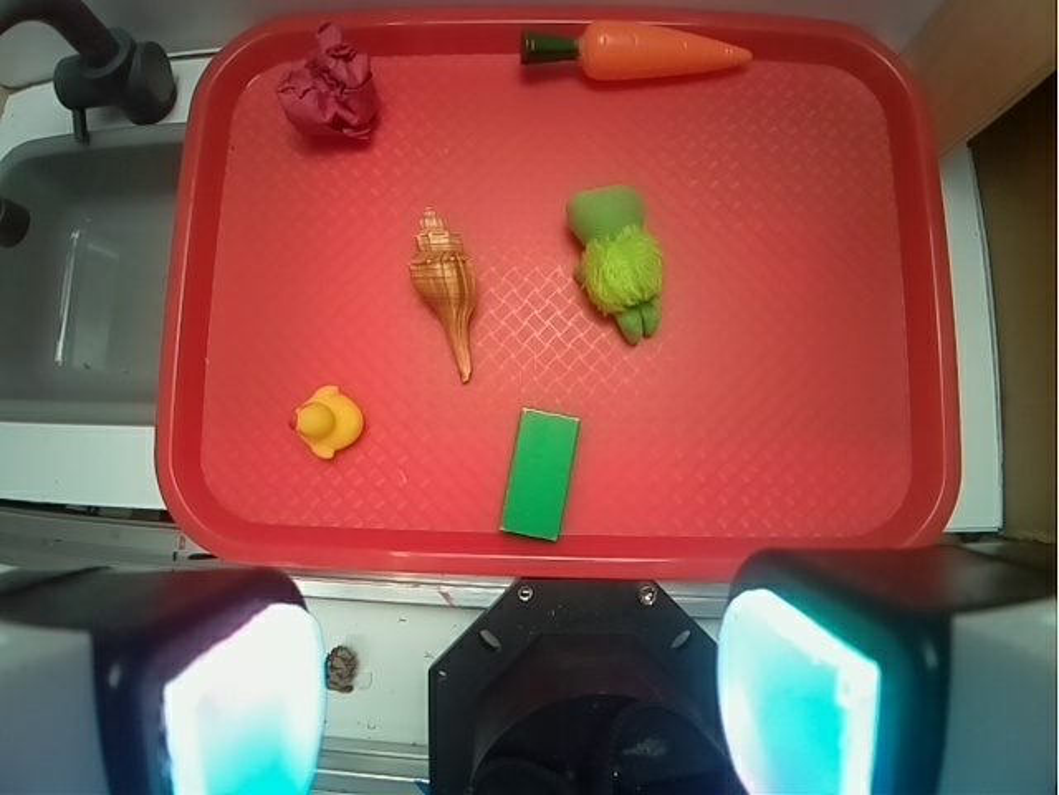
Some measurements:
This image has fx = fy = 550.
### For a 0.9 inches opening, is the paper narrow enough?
no

